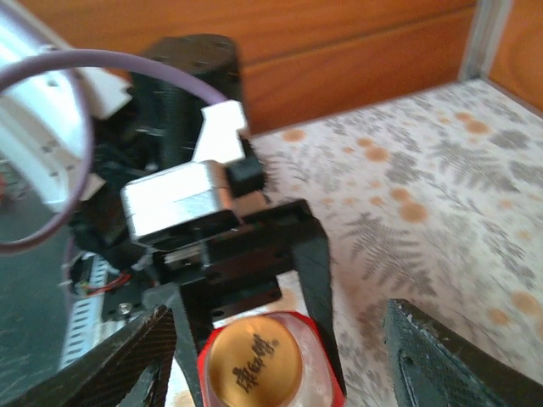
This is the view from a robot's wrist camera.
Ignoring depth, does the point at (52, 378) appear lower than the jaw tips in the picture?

yes

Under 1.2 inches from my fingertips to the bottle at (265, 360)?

yes

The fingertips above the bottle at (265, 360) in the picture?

yes

